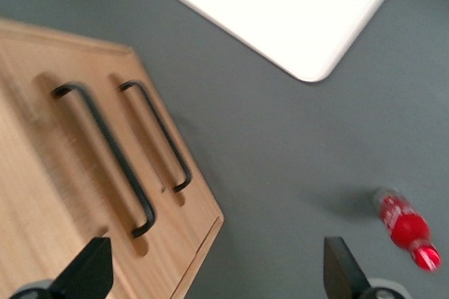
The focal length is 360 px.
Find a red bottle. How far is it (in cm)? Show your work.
Location: (407, 228)
Edges: (393, 242), (422, 216)
Size in the image = sqrt((422 - 393)^2 + (242 - 216)^2) = 39 px
Physical size: about 5.3 cm
Depth = focal length * physical size / size in the image = 360 * 5.3 / 39 = 48.9 cm
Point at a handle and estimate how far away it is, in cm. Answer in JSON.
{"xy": [60, 92], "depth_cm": 35.9}
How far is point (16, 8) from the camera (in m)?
0.65
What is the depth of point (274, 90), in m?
0.60
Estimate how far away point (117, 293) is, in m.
0.31
